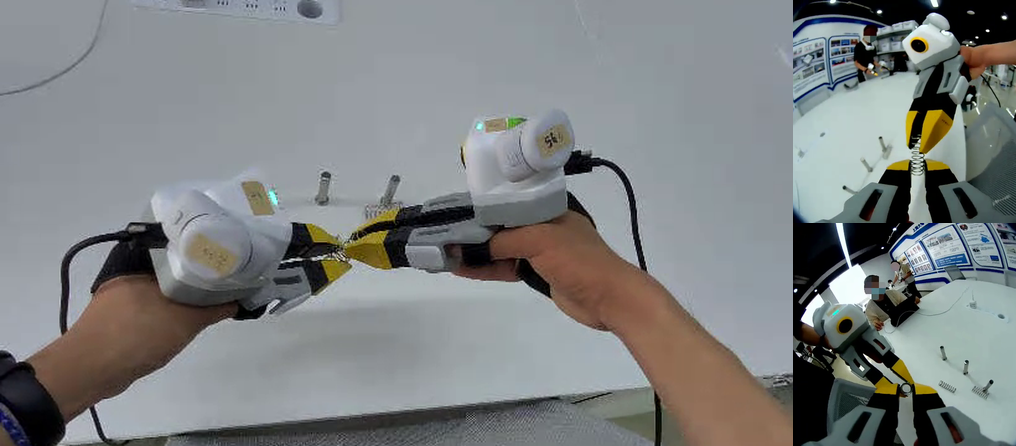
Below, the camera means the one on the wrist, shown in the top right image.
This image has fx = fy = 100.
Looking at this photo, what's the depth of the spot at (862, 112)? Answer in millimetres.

505 mm

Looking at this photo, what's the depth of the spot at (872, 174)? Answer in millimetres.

218 mm

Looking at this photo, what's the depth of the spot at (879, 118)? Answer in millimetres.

450 mm

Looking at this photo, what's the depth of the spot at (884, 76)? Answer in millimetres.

1413 mm

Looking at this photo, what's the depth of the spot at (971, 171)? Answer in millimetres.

201 mm

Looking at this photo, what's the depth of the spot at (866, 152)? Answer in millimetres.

285 mm

